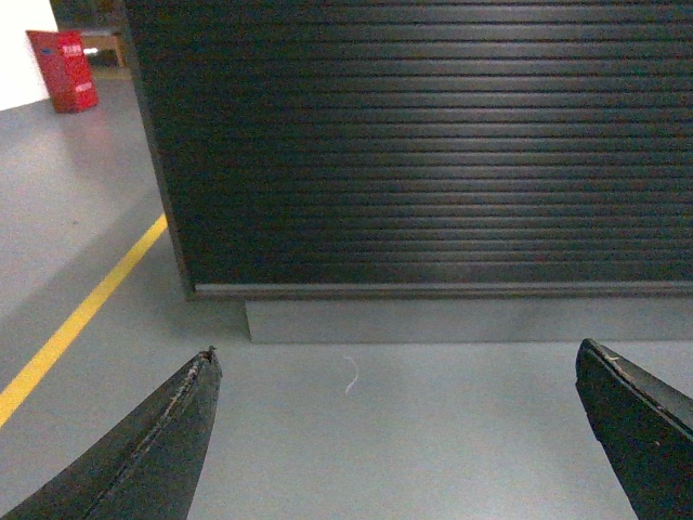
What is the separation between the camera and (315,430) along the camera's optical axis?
762 millimetres

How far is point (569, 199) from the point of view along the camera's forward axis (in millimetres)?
727

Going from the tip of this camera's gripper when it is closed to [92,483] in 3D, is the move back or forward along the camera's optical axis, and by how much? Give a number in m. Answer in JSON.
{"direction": "back", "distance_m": 0.036}

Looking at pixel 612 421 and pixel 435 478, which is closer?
pixel 612 421

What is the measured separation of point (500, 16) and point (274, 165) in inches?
15.67

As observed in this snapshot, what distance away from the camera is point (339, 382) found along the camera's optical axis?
82.9 centimetres

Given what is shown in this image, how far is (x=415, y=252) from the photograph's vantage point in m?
0.813

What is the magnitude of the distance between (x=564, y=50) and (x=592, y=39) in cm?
4.3

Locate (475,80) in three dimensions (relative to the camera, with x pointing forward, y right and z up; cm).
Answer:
(64.8, 17.8, 28.4)

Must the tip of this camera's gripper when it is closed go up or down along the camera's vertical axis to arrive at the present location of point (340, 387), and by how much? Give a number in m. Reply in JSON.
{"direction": "down", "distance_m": 0.195}

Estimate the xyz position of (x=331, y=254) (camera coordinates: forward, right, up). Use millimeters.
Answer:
(800, -44, 31)

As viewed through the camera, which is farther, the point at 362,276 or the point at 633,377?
the point at 362,276

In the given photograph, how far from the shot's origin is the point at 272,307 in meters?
0.871

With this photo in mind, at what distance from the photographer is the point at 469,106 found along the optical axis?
2.179 feet

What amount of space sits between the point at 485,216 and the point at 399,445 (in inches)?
16.39

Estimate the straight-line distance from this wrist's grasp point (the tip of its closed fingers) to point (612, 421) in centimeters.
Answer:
4.5

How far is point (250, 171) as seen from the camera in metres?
0.720

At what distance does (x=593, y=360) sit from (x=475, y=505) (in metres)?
0.681

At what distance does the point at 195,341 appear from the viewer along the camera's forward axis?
0.826 meters

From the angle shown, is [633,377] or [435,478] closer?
[633,377]

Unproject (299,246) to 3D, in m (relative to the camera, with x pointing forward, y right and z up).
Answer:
(0.771, -0.100, 0.043)

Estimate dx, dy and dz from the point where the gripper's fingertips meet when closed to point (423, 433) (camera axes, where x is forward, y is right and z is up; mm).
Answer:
(655, 108, -259)

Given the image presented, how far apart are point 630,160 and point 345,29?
0.510 meters

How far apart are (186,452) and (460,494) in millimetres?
728

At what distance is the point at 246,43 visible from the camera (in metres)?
0.645
